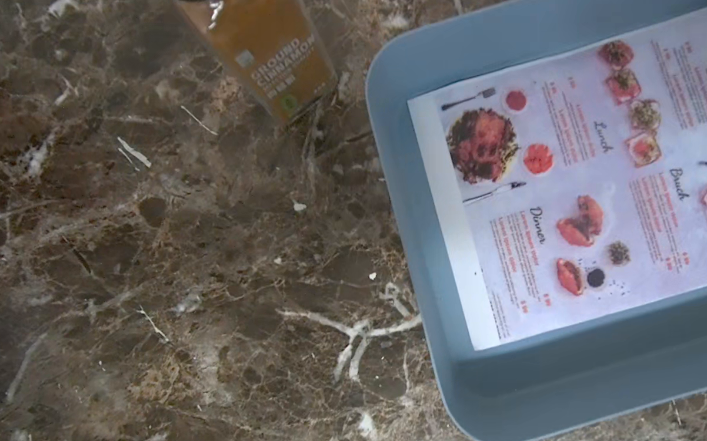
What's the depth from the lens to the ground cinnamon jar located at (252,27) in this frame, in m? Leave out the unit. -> 0.174
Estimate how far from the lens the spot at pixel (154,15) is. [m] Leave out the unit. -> 0.275
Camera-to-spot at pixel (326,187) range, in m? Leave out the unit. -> 0.236
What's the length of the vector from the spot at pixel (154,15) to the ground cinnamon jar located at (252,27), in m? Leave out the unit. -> 0.135
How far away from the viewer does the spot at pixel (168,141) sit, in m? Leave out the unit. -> 0.261
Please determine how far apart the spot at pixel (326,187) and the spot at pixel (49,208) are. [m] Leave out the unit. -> 0.164
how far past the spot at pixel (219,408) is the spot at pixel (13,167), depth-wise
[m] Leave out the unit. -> 0.049
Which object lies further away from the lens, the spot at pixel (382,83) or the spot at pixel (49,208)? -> spot at pixel (49,208)
